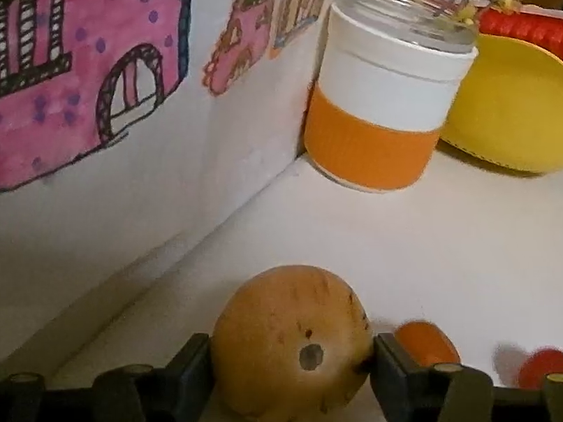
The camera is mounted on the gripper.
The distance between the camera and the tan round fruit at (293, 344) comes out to 137 mm.
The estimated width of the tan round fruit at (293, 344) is 47 mm.
